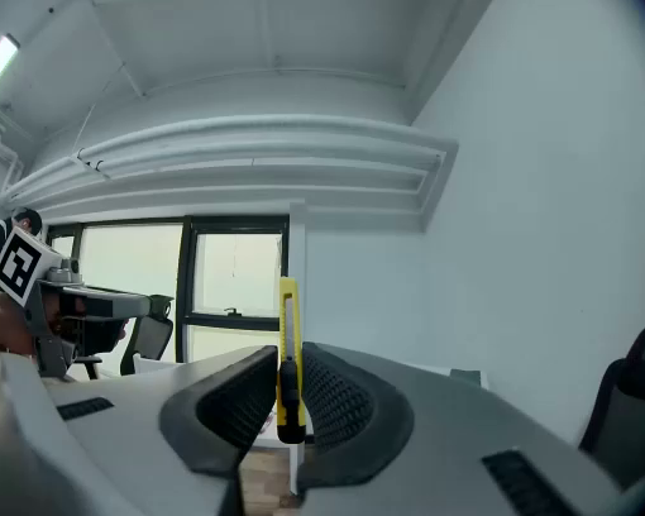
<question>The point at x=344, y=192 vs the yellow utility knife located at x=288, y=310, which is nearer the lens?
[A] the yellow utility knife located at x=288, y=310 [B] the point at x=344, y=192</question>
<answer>[A]</answer>
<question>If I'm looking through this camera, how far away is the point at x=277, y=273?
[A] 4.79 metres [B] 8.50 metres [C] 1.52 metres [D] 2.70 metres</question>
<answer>[C]</answer>
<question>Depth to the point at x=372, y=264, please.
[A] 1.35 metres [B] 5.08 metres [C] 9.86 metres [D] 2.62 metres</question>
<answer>[A]</answer>
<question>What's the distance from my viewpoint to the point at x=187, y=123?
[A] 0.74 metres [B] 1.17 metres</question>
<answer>[A]</answer>
